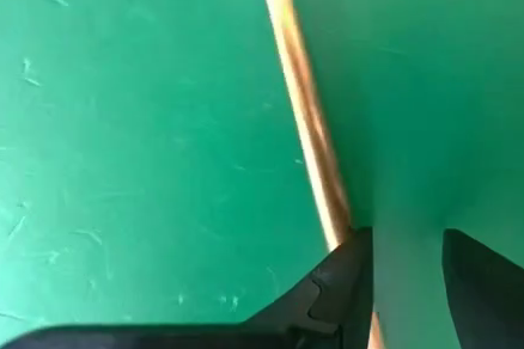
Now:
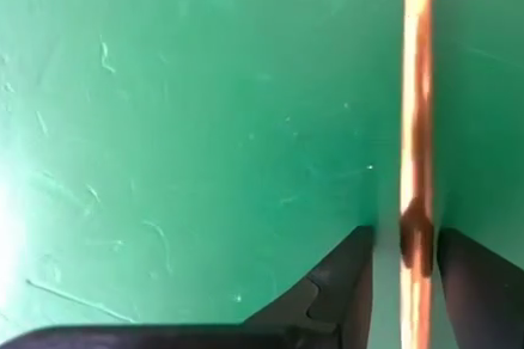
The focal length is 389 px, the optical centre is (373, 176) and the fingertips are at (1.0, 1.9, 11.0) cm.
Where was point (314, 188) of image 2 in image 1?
[244, 186]
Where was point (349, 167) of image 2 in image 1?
[278, 163]
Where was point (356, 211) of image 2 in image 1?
[292, 206]
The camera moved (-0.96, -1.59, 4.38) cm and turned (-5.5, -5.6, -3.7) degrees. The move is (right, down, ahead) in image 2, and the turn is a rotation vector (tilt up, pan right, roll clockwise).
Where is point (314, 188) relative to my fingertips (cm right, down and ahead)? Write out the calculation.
In image 1: (244, 186)
Lens distortion: small
Without the rotation = (244, 186) rotated by (5.5, 5.6, 3.7) degrees = (286, 142)
Parallax in y = 142 - 188 = -46 px
Pixels from centre = 142 - 176 = -34 px
Depth = (focal length * move down - pixels from centre * move ahead) / parallax = (389 * (-1.59) - (-34) * 4.38) / (-46) = (-618.51 - (-148.92)) / (-46) = -469.59 / (-46) = 10.2 cm
Right of the camera = (x - centre x) * depth / focal length = (314 - 373) * 10.2 / 389 = -1.5 cm
Down from the camera = (y - centre y) * depth / focal length = (188 - 176) * 10.2 / 389 = 0.3 cm
Offset = (right, down, depth) - fingertips = (-1.5, 0.3, 10.2) - (1.0, 1.9, 11.0) = (-2.5, -1.6, -0.8) cm
Would the fingertips close on that exact spot? maybe
